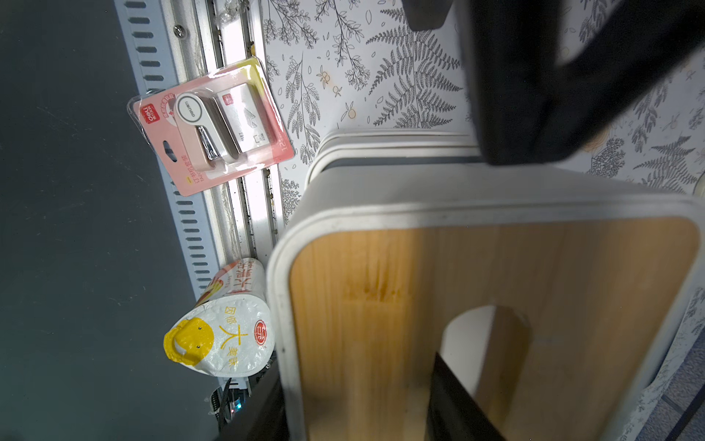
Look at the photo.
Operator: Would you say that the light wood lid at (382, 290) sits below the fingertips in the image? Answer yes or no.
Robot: No.
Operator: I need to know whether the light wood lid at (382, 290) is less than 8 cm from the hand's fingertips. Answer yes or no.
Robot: Yes.
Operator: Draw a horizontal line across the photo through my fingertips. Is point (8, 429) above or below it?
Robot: Below.
